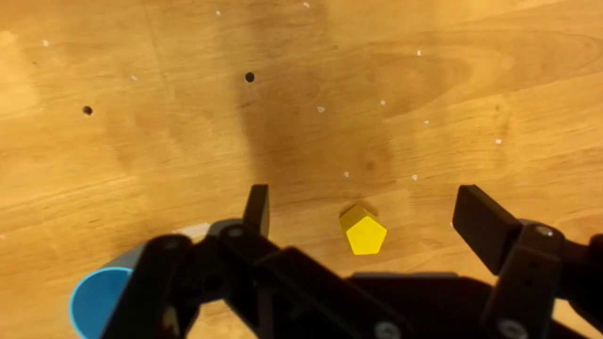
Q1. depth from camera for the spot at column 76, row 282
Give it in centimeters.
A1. 36.1 cm

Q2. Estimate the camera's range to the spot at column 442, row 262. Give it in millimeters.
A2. 379 mm

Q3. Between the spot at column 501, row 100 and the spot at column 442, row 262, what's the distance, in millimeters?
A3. 182 mm

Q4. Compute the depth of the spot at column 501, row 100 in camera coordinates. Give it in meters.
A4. 0.353 m

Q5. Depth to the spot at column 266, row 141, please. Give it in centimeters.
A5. 34.8 cm

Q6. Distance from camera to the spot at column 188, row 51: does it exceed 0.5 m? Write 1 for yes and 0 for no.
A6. 0

